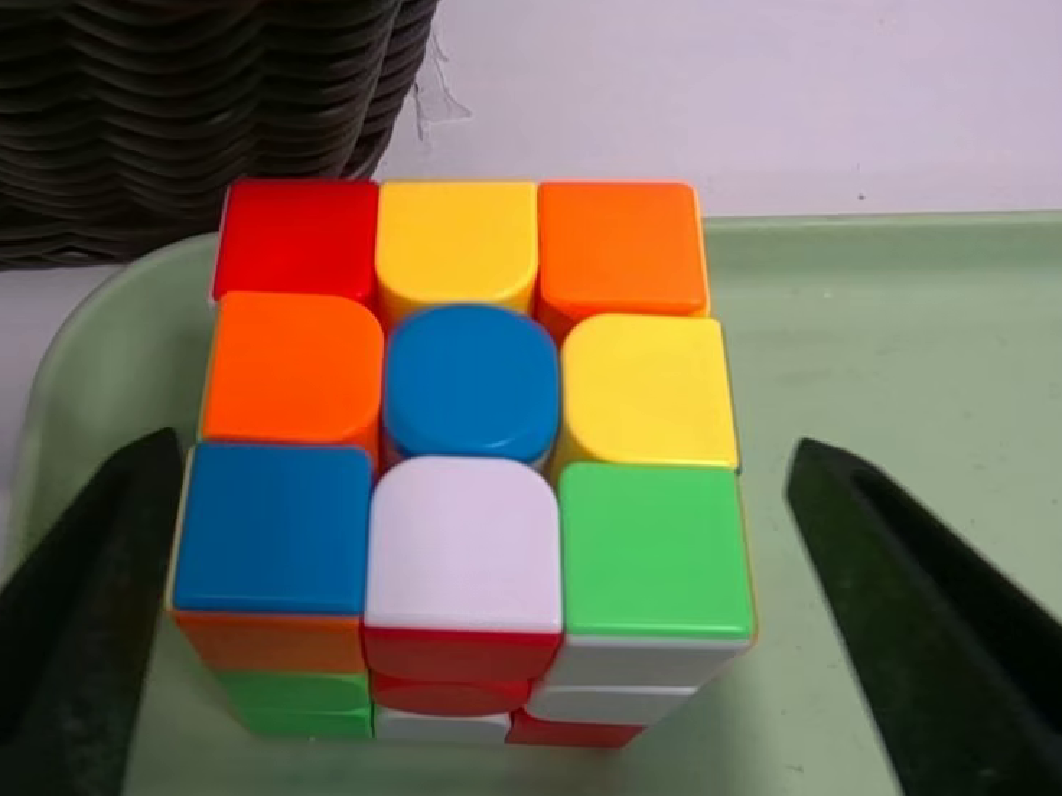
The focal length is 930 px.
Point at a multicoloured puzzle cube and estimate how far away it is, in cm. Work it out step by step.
Pixel: (465, 568)
Endpoints: (190, 462), (740, 465)
Apparent size = √((740 − 190)² + (465 − 462)²) = 550 px
Actual size ≈ 5.5 cm
Depth = focal length × actual size / apparent size = 930 × 5.5 / 550 = 9.3 cm
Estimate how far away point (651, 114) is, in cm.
20.2
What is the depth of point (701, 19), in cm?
21.9
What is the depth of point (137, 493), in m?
0.104
